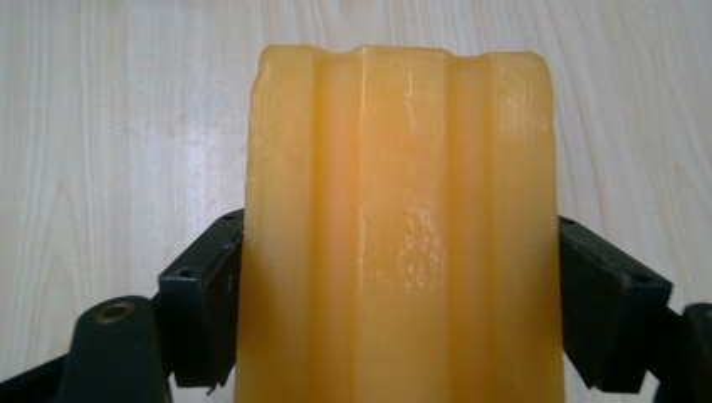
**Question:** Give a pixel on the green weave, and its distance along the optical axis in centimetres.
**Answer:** not in view

**Question:** Locate the block and estimate the distance from the camera (centimetres).
**Answer:** (395, 209), 7 centimetres

**Question:** Which of the two, pixel (655, 157) or pixel (343, 185), is further from the camera?
**Answer:** pixel (655, 157)

**Question:** Looking at this photo, what's the depth of pixel (133, 22), in centimetres? A rough figure will do.
**Answer:** approximately 22 centimetres

